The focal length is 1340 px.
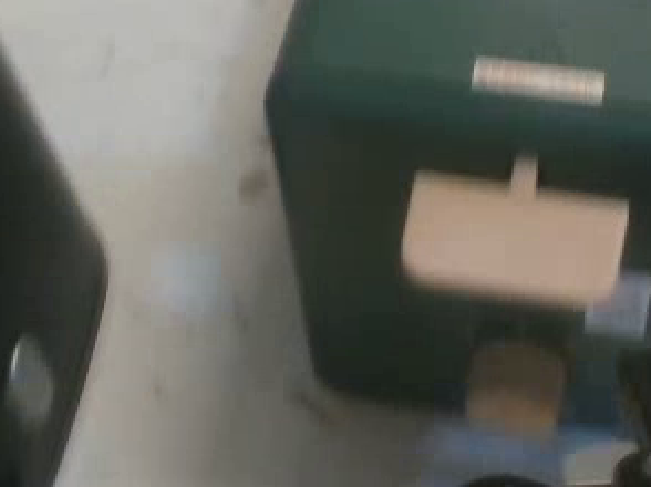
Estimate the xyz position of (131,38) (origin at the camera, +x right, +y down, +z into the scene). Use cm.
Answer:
(-7.6, -8.1, 53.2)

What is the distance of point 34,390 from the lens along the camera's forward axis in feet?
1.321

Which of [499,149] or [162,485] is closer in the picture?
[499,149]

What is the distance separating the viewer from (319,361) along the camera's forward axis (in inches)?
16.39

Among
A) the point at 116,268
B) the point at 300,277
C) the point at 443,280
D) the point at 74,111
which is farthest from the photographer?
the point at 74,111

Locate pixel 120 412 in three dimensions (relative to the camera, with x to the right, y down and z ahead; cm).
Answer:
(-6.5, 5.4, 44.0)

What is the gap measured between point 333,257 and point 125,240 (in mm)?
138

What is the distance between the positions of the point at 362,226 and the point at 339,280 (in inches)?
1.15

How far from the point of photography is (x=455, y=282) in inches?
11.35

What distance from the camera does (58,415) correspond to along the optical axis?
424 millimetres

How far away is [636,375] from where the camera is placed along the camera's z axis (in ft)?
0.554

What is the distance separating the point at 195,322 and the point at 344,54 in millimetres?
168

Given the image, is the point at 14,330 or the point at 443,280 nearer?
the point at 443,280

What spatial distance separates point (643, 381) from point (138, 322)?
31.0 cm

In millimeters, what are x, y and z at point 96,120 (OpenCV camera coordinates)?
(-85, -46, 510)

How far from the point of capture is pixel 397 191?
1.075 feet

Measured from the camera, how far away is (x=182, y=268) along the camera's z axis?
46.9 centimetres

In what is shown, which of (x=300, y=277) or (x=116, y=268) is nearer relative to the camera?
(x=300, y=277)

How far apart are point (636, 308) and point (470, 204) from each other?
74mm

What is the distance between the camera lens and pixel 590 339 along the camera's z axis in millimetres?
362

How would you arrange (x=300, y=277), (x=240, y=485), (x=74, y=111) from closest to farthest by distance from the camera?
(x=300, y=277)
(x=240, y=485)
(x=74, y=111)

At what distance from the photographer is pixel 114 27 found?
53.6cm

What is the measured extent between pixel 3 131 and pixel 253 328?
0.367 ft
